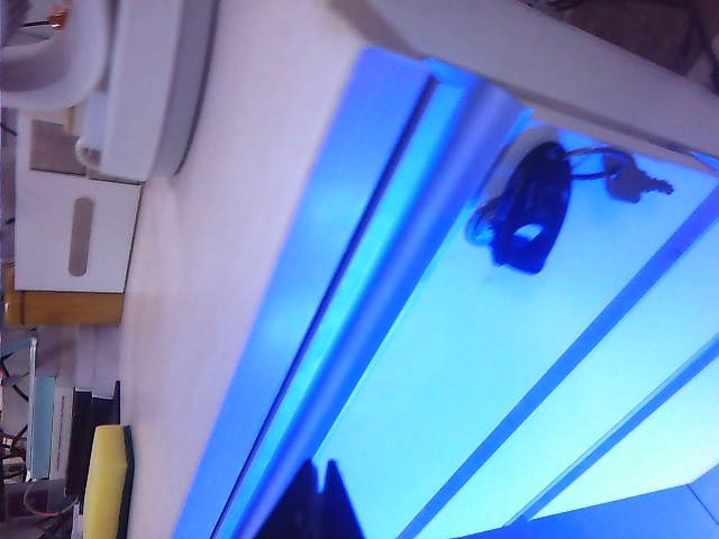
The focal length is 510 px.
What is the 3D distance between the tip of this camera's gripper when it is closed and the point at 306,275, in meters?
0.099

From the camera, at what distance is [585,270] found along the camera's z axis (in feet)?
0.805

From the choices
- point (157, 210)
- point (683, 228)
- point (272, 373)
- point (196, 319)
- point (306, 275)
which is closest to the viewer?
point (306, 275)

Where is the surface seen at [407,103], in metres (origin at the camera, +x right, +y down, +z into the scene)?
(0.012, -0.049, 0.153)

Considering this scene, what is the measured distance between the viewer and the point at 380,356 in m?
0.237

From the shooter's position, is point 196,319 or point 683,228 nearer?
point 683,228

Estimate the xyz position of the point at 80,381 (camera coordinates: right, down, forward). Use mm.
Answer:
(-376, 149, 677)

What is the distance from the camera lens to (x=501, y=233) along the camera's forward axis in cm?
18.9

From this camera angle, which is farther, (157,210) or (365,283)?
(157,210)

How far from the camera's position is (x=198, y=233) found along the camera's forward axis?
0.987 ft

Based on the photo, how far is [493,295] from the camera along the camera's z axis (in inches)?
9.26

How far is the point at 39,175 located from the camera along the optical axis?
0.544 meters

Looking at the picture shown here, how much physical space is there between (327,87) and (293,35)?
0.147 feet

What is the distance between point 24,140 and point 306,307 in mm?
474

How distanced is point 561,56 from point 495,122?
0.276 ft

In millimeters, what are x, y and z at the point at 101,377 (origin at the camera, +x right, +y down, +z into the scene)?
(-353, 147, 686)

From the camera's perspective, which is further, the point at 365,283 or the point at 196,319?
the point at 196,319

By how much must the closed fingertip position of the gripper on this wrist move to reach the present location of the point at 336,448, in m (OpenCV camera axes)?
(-0.007, 0.062, 0.186)

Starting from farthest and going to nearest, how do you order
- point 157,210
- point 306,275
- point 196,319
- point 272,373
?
point 157,210 → point 196,319 → point 272,373 → point 306,275

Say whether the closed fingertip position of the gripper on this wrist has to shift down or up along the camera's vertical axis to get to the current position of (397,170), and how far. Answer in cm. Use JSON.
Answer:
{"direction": "up", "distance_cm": 7.0}

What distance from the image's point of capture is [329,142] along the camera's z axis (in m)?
0.155

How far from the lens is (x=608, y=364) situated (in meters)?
0.327

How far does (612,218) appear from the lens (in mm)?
224

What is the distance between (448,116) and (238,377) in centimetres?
13.4

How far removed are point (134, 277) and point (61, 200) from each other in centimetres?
11.4

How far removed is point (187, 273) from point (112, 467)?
0.242m

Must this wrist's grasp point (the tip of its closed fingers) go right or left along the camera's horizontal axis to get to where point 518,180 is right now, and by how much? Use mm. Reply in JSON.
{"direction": "right", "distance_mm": 64}
